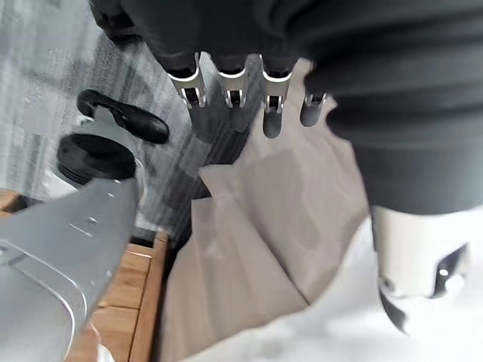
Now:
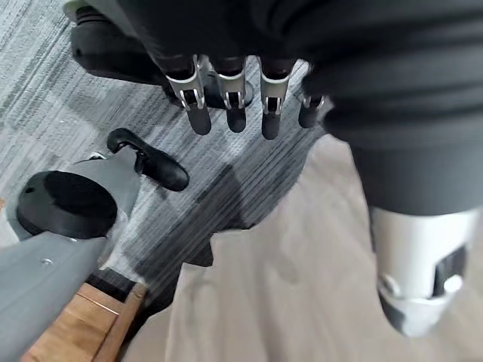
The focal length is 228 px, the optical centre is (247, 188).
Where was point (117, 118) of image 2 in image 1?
[77, 81]
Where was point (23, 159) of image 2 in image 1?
[10, 147]
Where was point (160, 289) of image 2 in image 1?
[179, 232]
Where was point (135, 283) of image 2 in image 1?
[156, 232]
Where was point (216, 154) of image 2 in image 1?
hidden
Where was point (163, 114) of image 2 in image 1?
[118, 65]
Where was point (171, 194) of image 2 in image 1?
[157, 147]
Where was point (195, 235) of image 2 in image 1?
[194, 178]
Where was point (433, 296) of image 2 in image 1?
on the gripper
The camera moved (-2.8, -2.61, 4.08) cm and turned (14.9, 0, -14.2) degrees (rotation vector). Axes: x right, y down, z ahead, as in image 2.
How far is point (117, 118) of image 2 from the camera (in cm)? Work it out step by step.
Same point in image 1: (77, 81)
Lens distortion: small
With the camera's turn undone = (77, 81) rotated by (-14.9, 0, 14.2) degrees = (115, 113)
Disparity in y = 113 - 118 = -5 px, too small to triangulate
Depth by eye ≈ 58.1 cm
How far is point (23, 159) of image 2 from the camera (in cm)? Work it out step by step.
Same point in image 1: (10, 147)
Lens distortion: small
With the camera's turn undone = (10, 147) rotated by (-14.9, 0, 14.2) degrees = (30, 152)
Disparity in x = 30 - 23 = 7 px, too small to triangulate
Depth by eye ≈ 60.4 cm
